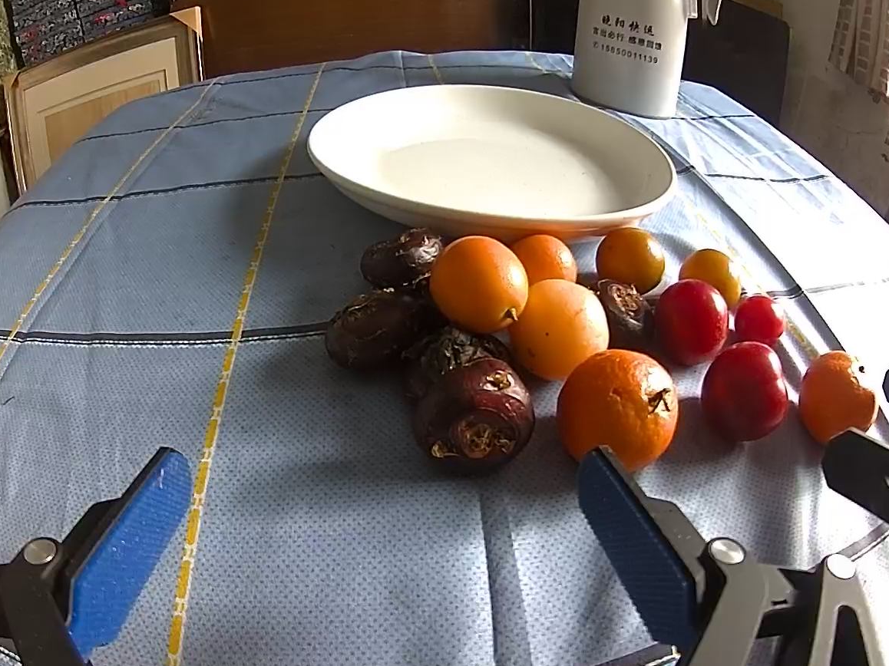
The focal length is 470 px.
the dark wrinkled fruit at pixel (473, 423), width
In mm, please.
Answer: 39
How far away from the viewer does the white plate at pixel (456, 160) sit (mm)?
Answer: 336
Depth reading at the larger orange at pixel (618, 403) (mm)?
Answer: 138
